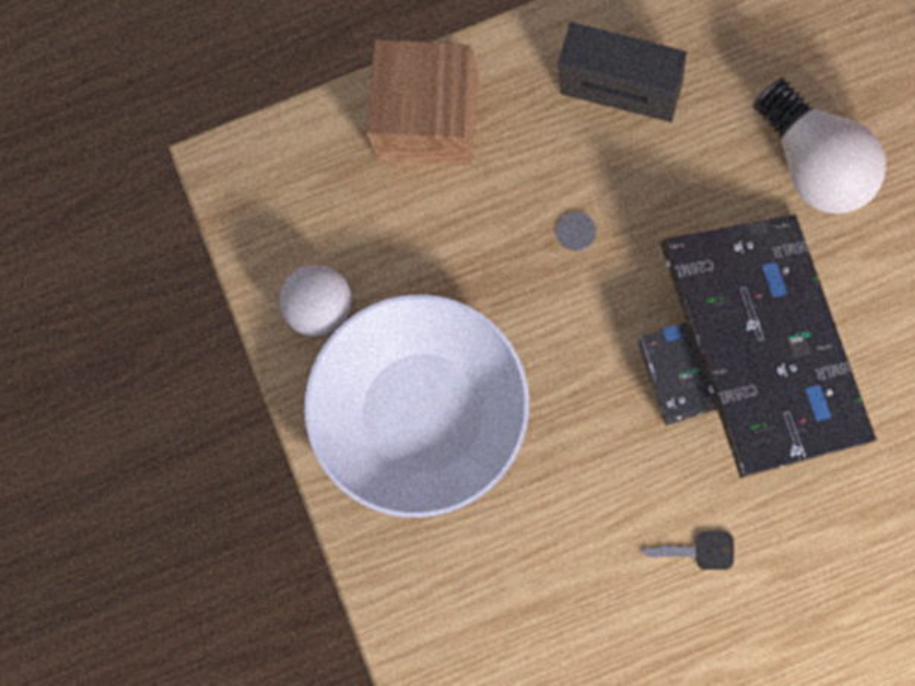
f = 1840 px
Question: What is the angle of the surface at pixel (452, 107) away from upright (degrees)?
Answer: 90 degrees

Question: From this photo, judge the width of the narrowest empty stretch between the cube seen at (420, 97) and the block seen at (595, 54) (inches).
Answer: 1.9 inches

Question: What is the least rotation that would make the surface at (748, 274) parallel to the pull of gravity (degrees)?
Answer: 62 degrees

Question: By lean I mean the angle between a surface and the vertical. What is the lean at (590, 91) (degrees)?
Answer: 2 degrees

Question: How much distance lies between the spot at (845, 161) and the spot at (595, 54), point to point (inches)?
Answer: 5.9 inches

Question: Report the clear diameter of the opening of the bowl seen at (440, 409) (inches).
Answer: 4.7 inches

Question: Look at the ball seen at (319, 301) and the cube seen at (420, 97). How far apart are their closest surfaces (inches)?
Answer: 2.9 inches

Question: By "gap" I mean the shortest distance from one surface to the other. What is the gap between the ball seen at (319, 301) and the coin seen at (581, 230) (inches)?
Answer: 4.8 inches

